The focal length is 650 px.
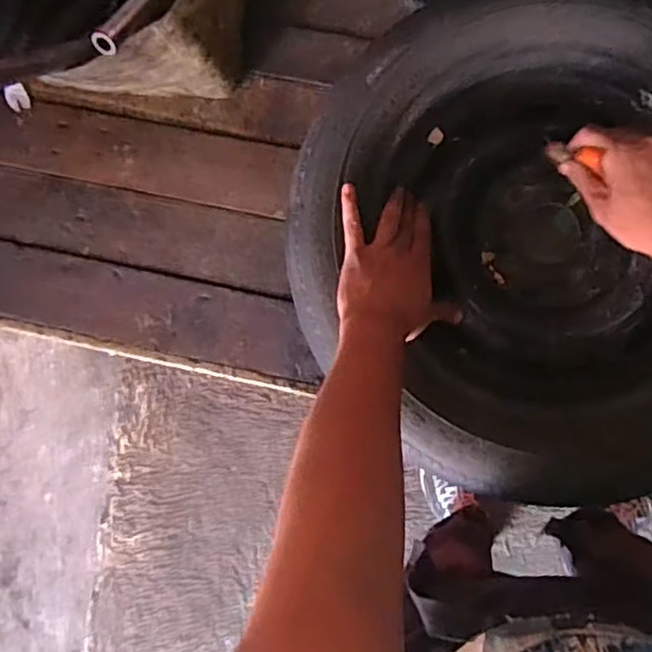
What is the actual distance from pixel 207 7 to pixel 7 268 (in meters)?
0.43

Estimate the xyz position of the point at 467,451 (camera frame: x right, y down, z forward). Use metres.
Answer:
(0.134, 0.114, 0.597)

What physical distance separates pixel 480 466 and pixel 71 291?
564mm

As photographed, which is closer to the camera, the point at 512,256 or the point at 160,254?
the point at 512,256

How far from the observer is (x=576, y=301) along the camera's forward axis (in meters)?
0.67

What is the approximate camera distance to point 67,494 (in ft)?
5.39

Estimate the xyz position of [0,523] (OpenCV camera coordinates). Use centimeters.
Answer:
(-76.0, 45.9, 168.1)

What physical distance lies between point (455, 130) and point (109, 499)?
118.8 cm

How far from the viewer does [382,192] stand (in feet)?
2.15

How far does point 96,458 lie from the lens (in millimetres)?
1630

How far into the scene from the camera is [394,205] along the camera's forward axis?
2.117 feet

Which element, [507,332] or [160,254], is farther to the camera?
[160,254]

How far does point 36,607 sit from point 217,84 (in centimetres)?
135.2

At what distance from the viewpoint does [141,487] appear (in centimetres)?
151.1

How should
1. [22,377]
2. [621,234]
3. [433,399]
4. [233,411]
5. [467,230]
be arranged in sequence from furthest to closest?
[22,377] → [233,411] → [467,230] → [433,399] → [621,234]

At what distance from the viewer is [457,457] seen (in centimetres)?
60.3

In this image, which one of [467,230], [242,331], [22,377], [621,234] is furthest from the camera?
[22,377]

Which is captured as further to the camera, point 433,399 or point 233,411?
point 233,411

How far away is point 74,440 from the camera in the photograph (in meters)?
1.64

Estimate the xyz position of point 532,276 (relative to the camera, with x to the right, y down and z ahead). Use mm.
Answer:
(228, -56, 682)

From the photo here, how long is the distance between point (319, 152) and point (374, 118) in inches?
2.58

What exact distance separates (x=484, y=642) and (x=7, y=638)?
1.56 meters

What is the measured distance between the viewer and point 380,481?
408 mm
